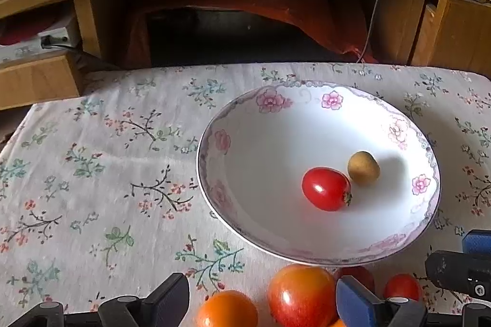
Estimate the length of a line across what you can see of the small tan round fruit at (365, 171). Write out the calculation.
True size ≈ 2.7 cm
Edge pixels: (351, 155), (374, 182)
Size in the image = sqrt((374 - 351)^2 + (182 - 155)^2) = 35 px
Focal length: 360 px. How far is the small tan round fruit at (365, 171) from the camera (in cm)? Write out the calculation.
Distance = focal length * true size / size in the image = 360 * 2.7 / 35 = 27.8 cm
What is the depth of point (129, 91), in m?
0.361
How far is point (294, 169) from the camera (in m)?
0.285
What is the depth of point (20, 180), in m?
0.272
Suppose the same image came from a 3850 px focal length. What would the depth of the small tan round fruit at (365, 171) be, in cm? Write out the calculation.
Distance = focal length * true size / size in the image = 3850 * 2.7 / 35 = 297.0 cm
